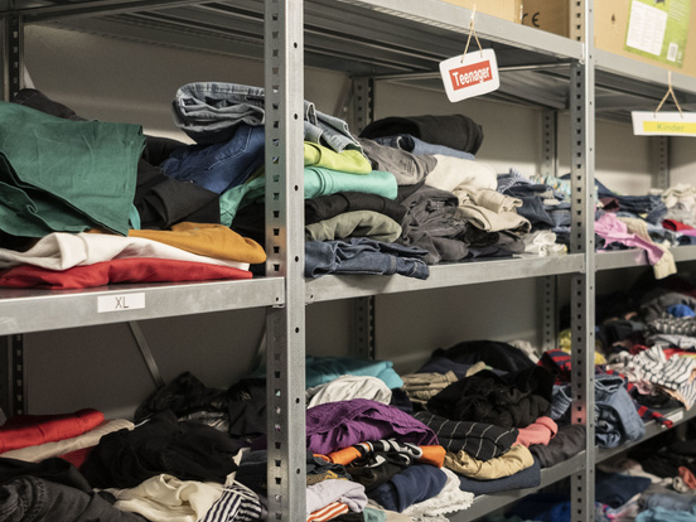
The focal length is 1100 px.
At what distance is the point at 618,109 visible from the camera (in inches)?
152

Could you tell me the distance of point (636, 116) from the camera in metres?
2.91

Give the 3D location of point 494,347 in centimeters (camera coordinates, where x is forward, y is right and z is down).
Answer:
(299, 40, 24)

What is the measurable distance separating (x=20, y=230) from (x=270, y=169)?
0.38 metres

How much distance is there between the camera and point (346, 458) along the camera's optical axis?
1.99 m

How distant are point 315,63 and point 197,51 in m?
0.39

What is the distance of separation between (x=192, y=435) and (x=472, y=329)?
67.6 inches

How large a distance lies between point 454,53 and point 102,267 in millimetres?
1375

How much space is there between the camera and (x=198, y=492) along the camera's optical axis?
5.28 ft

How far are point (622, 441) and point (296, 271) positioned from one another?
1.50 metres

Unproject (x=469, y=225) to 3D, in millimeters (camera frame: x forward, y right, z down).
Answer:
(2252, 252, -74)

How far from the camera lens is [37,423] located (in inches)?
67.9

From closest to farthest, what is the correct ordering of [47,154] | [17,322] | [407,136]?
[17,322]
[47,154]
[407,136]

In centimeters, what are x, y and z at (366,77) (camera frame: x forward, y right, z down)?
(285, 5, -47)

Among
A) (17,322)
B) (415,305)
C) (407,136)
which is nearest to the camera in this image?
(17,322)

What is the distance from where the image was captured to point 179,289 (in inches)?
56.0

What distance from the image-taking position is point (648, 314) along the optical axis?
3.89 metres

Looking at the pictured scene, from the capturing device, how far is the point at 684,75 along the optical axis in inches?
124

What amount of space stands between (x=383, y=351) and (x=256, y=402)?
957mm

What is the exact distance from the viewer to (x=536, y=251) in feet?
8.12

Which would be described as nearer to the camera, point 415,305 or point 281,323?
point 281,323

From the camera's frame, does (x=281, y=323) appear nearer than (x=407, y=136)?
Yes

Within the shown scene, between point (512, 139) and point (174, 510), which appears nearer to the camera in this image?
point (174, 510)
